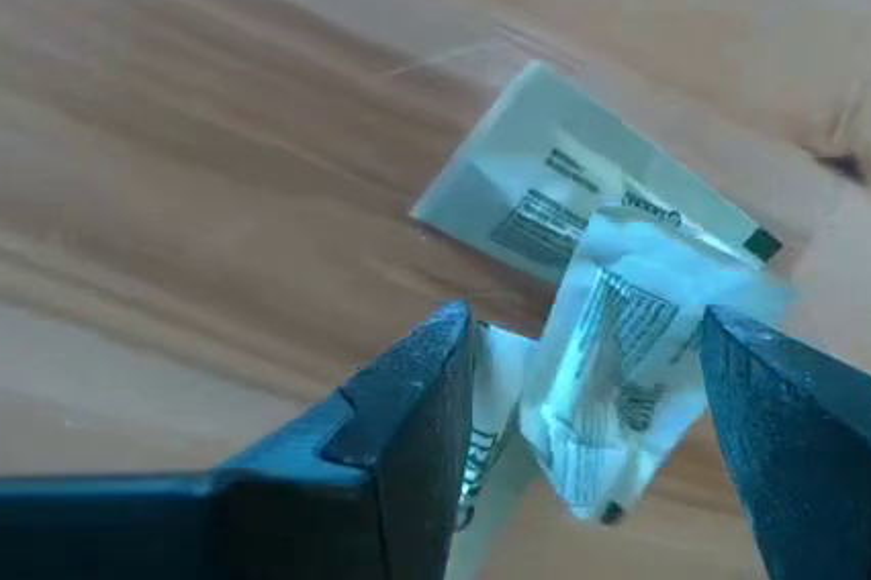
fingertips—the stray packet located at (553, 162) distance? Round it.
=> Roughly 3 cm
